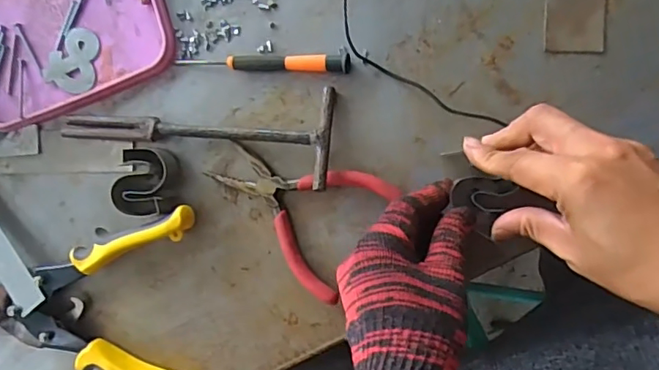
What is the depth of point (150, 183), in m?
0.42
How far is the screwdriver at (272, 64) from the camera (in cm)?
41.9
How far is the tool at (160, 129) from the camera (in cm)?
42.5
